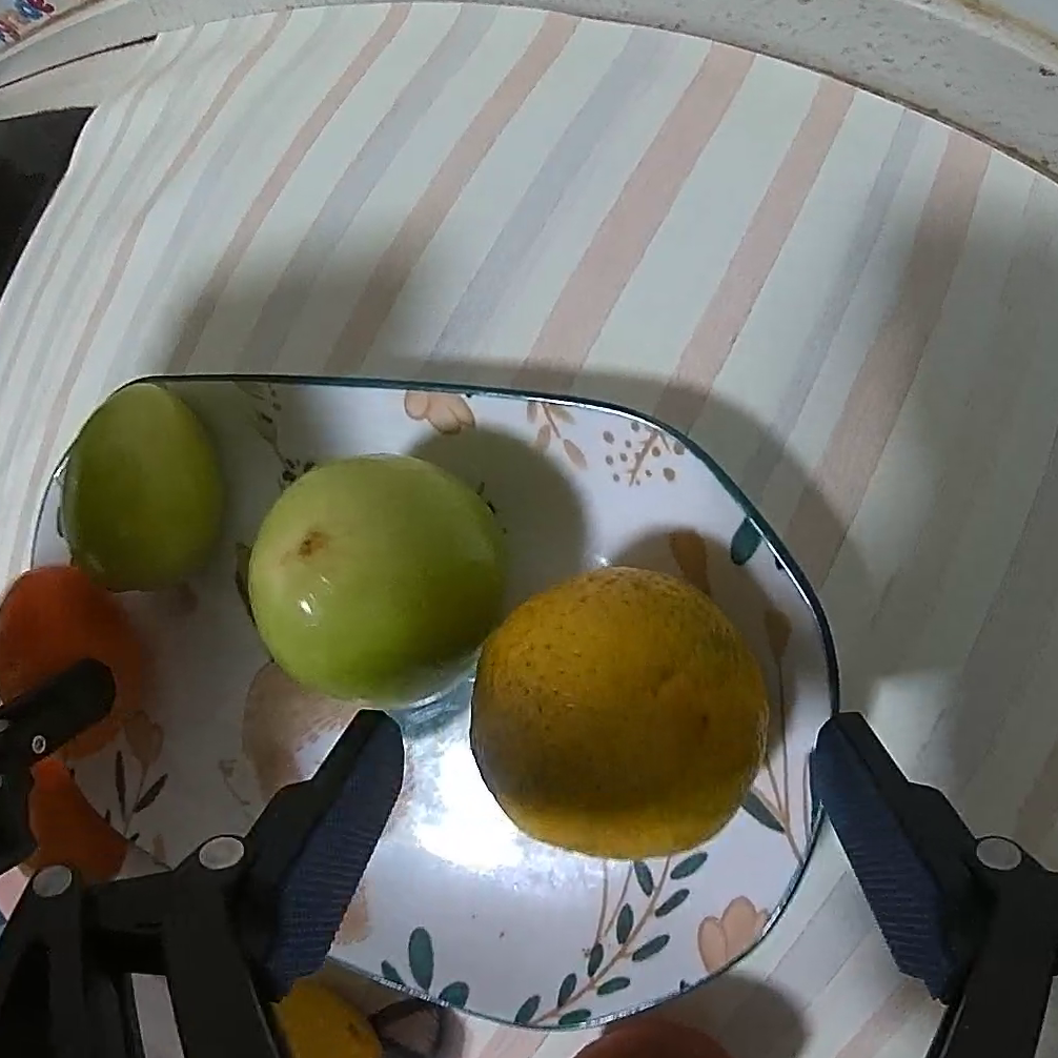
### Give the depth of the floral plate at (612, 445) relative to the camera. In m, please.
~0.139m

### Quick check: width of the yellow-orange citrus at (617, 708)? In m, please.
~0.052m

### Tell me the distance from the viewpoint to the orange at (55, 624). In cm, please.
~14.1cm

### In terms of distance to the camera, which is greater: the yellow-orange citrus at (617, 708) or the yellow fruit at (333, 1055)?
the yellow fruit

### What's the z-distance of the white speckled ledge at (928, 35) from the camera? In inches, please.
~4.7in

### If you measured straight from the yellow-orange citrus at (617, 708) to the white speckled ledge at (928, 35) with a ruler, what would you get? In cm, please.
~18.8cm

